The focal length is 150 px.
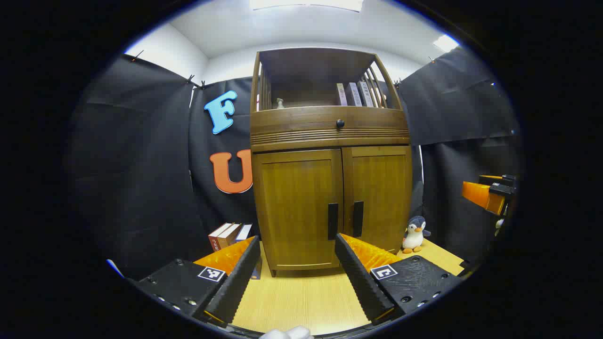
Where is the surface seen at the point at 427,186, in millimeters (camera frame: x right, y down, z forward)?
(824, 107, 698)

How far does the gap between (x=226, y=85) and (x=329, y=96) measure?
0.76 m

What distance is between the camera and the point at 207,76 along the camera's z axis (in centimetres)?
85.5

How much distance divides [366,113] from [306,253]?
1.893 feet

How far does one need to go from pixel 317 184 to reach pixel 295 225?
16.0 cm

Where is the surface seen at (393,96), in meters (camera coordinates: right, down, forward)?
(0.372, -0.332, 0.430)

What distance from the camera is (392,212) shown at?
1.400ft

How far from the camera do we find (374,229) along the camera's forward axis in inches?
16.98

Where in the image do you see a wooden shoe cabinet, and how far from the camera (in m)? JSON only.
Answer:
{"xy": [330, 136], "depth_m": 0.429}

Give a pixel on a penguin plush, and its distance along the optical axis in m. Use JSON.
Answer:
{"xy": [414, 235], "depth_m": 0.481}

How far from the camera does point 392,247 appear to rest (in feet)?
1.42

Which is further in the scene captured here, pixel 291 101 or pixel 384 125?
pixel 291 101

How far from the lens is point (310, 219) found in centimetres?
44.0

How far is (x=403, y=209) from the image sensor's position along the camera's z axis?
1.387 ft

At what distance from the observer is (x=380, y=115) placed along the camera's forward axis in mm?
425

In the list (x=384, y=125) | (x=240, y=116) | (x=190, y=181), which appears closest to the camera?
(x=384, y=125)

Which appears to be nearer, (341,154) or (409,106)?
(341,154)

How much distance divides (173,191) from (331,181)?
2.617ft

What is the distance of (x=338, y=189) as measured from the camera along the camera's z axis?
1.425 ft
